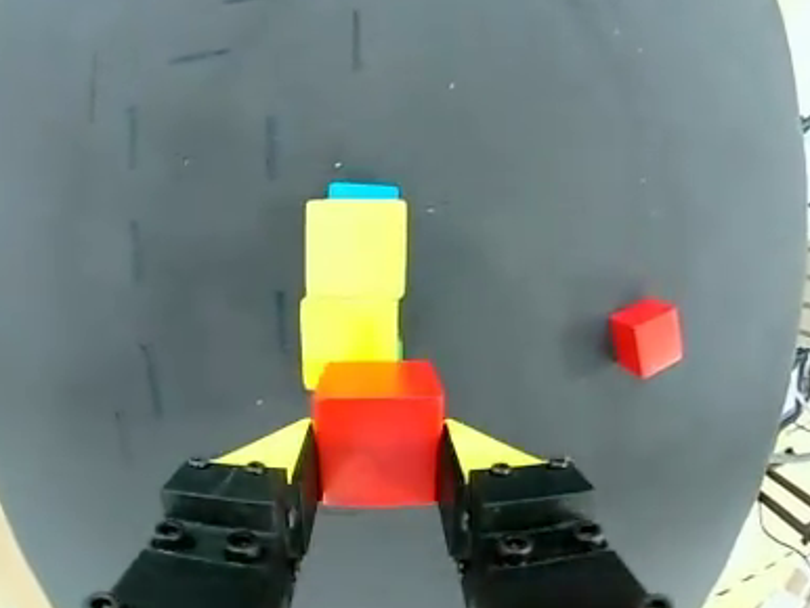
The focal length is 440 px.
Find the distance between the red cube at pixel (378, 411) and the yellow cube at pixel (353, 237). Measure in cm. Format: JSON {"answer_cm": 5.3}
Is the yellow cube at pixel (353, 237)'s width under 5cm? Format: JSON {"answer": true}
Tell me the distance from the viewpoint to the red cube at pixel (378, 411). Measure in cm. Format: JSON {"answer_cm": 10.2}
